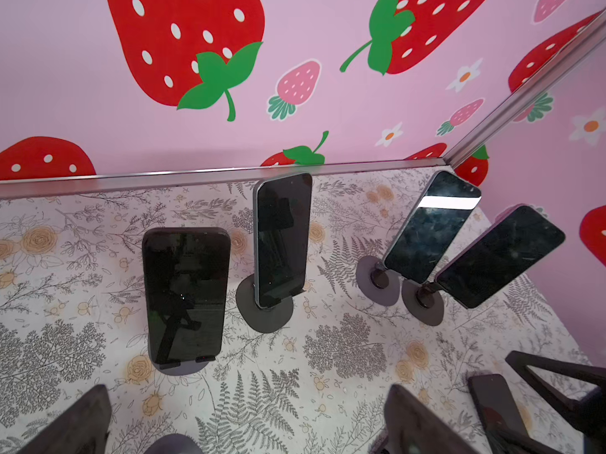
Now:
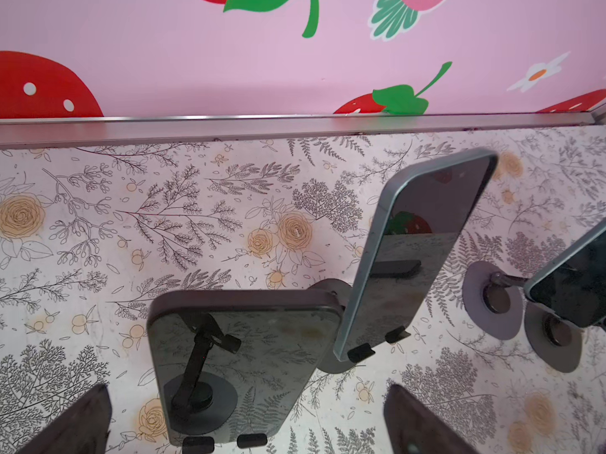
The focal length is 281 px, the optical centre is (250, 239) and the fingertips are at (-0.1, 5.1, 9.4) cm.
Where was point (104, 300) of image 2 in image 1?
[100, 291]
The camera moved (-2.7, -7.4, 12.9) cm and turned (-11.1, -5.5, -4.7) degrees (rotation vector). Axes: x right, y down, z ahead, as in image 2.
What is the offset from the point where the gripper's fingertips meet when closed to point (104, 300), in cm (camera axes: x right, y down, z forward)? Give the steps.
In image 1: (100, 291)
Lens distortion: small
Corrected for the turn = (100, 291) rotated by (11.1, 5.5, 4.7) degrees = (133, 224)
Parallax in y = 224 - 300 = -76 px
Pixels from centre = 224 - 239 = -15 px
Depth = (focal length * move down - pixels from centre * move ahead) / parallax = (281 * (-7.4) - (-15) * 12.9) / (-76) = (-2079.4 - (-193.5)) / (-76) = -1885.9 / (-76) = 24.8 cm
Right of the camera ~ -12.8 cm
Down from the camera ~ 5.0 cm
From the fingertips = (right, down, depth) - fingertips = (-12.8, 5.0, 24.8) - (-0.1, 5.1, 9.4) = (-12.7, -0.1, 15.4) cm
Between the fingers? no
